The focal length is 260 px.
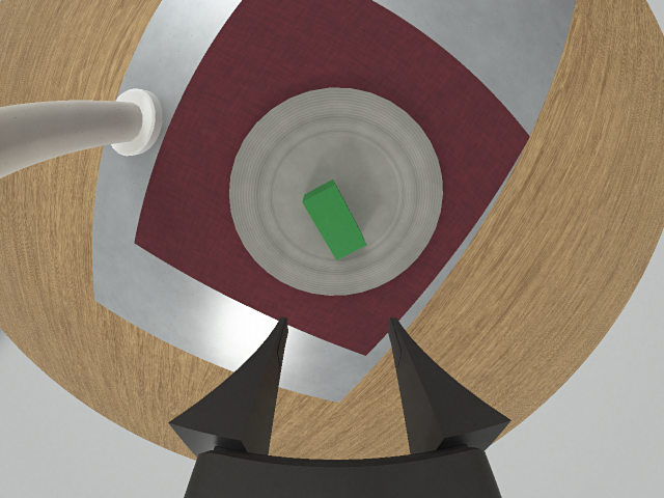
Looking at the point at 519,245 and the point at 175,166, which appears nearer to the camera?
the point at 175,166

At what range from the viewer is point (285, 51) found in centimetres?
23.3

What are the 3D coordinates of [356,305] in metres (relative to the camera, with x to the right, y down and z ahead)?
(0.036, 0.084, 0.376)

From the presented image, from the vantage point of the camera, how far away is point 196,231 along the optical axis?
0.32 metres

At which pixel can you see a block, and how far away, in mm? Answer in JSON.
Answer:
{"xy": [333, 219], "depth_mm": 276}

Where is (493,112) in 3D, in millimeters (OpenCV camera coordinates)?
(217, -184, 267)

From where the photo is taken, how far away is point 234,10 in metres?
0.20

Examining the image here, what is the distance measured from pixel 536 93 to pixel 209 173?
18.97 inches

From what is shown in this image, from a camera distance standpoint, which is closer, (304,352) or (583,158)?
(304,352)

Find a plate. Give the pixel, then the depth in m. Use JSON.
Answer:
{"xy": [365, 173], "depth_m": 0.295}

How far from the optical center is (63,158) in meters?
0.94

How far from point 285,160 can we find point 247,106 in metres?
0.08

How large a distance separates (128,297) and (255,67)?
420mm

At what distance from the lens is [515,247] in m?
1.37

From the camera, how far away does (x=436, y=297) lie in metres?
1.47

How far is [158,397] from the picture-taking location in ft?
6.14

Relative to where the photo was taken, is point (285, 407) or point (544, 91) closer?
point (544, 91)

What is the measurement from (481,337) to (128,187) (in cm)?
214.6

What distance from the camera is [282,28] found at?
219 mm
